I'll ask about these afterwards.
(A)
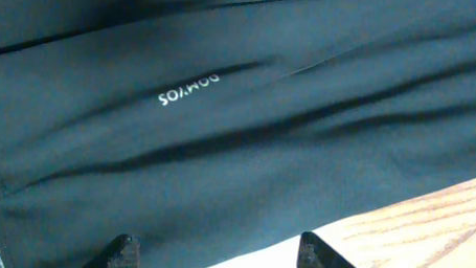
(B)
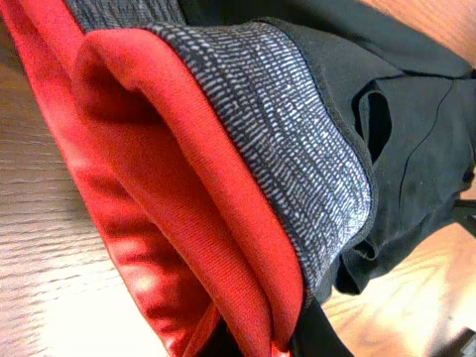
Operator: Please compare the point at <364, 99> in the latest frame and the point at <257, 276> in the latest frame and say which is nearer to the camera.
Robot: point at <257, 276> in the latest frame
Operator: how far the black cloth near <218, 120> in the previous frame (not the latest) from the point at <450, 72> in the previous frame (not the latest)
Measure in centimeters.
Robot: 17.5
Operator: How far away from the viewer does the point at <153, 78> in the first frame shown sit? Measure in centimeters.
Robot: 20.9
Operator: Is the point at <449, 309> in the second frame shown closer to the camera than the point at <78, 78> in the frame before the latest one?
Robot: No
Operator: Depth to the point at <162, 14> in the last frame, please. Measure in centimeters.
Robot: 14.7
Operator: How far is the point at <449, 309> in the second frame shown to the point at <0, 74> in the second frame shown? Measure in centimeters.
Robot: 65.8
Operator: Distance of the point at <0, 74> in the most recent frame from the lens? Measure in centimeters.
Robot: 12.1
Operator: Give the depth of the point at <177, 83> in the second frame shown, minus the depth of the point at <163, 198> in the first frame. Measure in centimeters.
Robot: -14.8
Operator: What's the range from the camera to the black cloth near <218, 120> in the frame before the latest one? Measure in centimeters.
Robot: 22.2
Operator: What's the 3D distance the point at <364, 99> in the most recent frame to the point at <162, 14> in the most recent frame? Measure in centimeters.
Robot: 15.4
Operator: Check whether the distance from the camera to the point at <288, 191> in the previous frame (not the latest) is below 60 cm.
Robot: Yes
